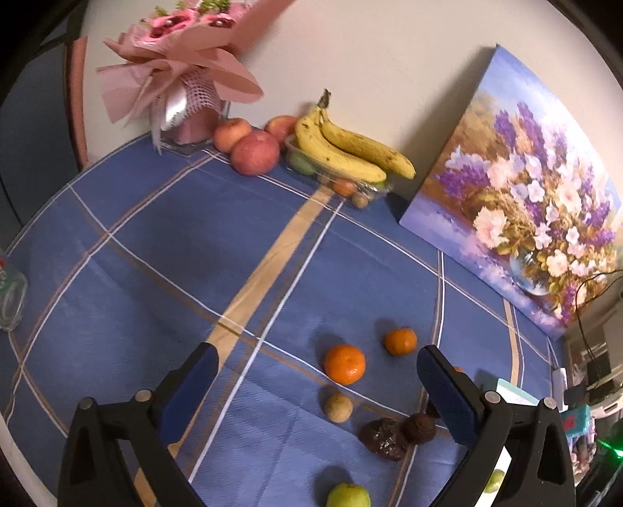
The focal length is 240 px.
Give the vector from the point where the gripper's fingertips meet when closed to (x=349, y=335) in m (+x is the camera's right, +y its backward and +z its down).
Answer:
(0.037, -0.115, 0.031)

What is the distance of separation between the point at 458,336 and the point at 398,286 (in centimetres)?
12.1

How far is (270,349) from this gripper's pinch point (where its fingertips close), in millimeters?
99

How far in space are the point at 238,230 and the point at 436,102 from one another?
1.275ft

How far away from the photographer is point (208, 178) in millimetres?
316

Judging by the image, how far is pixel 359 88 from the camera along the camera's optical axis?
0.32 metres

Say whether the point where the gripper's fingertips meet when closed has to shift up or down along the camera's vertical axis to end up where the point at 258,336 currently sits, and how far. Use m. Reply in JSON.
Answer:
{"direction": "down", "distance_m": 0.024}

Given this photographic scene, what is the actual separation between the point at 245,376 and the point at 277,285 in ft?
0.34

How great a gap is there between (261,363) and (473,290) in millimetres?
371

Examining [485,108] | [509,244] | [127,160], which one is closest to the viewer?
[485,108]

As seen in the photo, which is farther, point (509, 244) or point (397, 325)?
point (509, 244)

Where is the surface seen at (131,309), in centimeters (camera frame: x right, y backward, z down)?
(-18.2, -18.4, 3.6)

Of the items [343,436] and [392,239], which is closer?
[343,436]

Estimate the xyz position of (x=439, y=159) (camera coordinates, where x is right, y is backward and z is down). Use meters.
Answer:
(0.193, -0.305, -0.179)

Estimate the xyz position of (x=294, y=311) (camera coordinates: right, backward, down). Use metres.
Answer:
(-0.021, -0.243, 0.039)

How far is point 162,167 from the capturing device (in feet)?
0.99

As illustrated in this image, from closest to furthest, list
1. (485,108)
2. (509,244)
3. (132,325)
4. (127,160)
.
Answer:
(132,325) → (485,108) → (127,160) → (509,244)

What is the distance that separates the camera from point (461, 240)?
0.36 metres

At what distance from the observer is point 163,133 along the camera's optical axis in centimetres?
28.6

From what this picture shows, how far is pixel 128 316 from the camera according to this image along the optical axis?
179 millimetres

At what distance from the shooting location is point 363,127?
1.207 feet

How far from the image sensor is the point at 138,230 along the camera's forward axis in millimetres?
232

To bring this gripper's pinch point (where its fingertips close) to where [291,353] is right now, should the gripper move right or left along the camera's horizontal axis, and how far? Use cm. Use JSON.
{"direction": "left", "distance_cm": 2.2}

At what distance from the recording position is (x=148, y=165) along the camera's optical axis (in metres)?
0.30

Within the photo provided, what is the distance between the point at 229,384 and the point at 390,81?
48.5 centimetres

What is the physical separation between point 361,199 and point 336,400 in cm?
29.6

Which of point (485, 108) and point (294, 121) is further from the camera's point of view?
point (294, 121)
